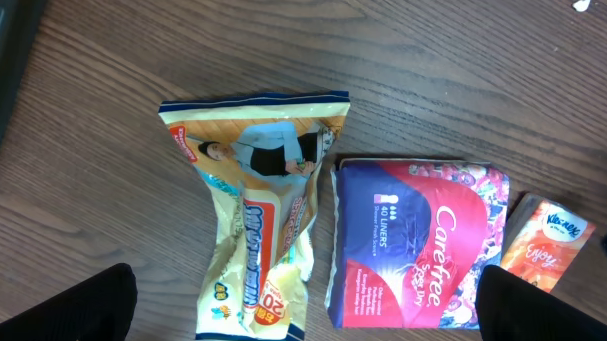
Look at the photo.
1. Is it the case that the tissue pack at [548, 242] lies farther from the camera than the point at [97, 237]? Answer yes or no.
no
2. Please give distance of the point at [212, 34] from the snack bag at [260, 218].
approximately 16.1 cm
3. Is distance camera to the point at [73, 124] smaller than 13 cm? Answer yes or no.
no
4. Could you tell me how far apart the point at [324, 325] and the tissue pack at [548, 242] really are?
approximately 20.6 cm
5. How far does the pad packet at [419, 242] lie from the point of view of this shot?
approximately 23.1 cm
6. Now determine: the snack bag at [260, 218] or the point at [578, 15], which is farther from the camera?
the point at [578, 15]
